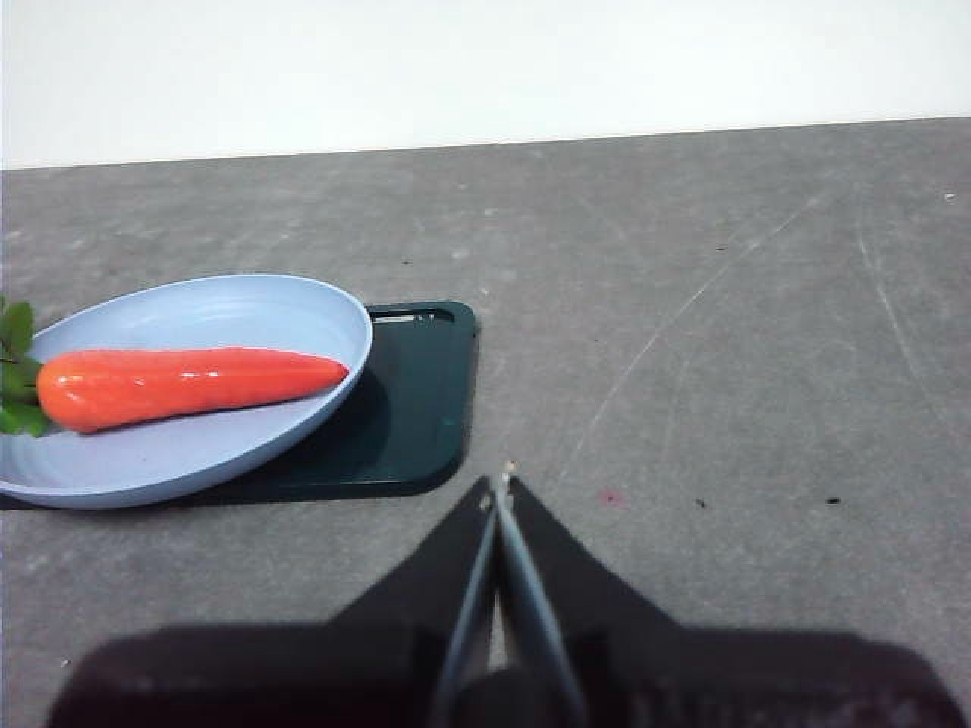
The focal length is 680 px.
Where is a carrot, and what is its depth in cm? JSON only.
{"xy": [93, 390], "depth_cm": 31.9}
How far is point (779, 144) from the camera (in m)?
0.659
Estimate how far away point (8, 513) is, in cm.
30.9
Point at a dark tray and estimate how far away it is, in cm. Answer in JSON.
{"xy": [392, 440], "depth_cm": 32.5}
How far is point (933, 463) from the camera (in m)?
0.291
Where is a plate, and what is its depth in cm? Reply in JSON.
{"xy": [143, 463], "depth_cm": 31.9}
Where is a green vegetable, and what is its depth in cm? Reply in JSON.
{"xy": [21, 416], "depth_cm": 32.8}
